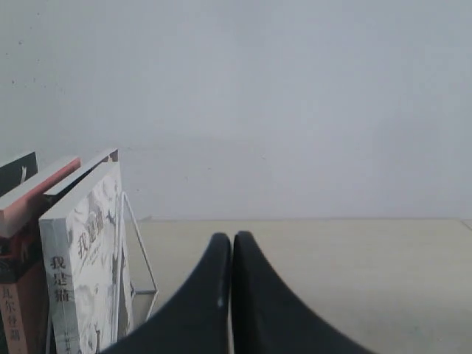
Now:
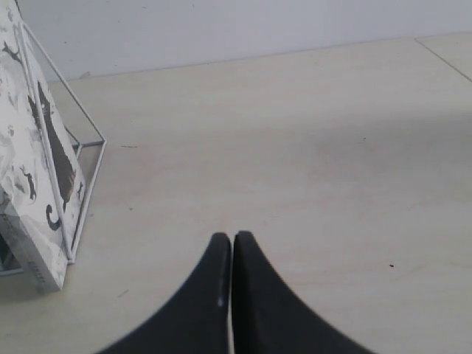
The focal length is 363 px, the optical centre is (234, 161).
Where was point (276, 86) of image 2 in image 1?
[324, 253]
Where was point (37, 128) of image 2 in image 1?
[113, 283]
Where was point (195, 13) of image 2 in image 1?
[252, 177]
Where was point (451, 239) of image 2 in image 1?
out of view
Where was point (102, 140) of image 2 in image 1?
[154, 289]
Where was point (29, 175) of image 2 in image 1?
[98, 331]
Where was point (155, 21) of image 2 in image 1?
[217, 181]
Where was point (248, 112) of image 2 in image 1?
[296, 277]
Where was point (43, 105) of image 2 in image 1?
[121, 261]
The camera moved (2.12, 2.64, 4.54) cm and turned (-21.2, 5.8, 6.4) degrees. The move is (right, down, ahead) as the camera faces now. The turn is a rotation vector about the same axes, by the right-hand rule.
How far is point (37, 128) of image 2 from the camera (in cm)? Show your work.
In image 1: (113, 283)
Lens distortion: small
Corrected for the turn = (113, 283) rotated by (21.2, -5.8, -6.4) degrees = (86, 161)
Disparity in x = 86 − 37 = 49 px
Pixels from centre = 86 − 234 = -148 px
Depth = (focal length × move right − pixels from centre × move ahead) / disparity = (363 × 2.12 − (-148) × 4.54) / 49 = (769.56 − (-671.92)) / 49 = 1441.48 / 49 = 29.4 cm
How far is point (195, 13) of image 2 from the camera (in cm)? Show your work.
In image 1: (252, 177)
Lens distortion: small
Corrected for the turn = (252, 177) rotated by (21.2, -5.8, -6.4) degrees = (209, 38)
Disparity in y = 38 − 13 = 25 px
Pixels from centre = 38 − 161 = -123 px
Depth = (focal length × move down − pixels from centre × move ahead) / disparity = (363 × 2.64 − (-123) × 4.54) / 25 = (958.32 − (-558.42)) / 25 = 1516.74 / 25 = 60.7 cm
